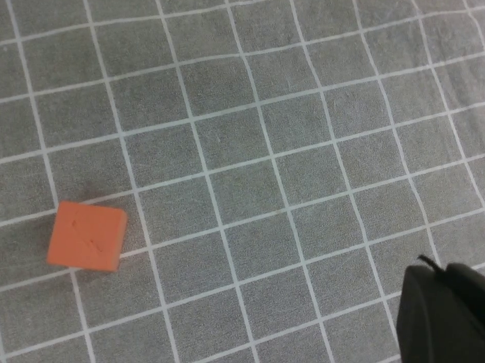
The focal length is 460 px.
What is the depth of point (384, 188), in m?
0.348
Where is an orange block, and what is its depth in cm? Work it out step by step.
Pixel: (87, 236)
Edges: (82, 269), (92, 205)
Apparent span = sqrt((92 - 82)**2 + (269 - 205)**2) = 65 px
Physical span ~ 3.7 cm
Distance from the camera = focal length * physical span / apparent span = 460 * 3.7 / 65 = 26.2 cm
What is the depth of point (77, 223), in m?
0.267
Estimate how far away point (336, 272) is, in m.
0.327
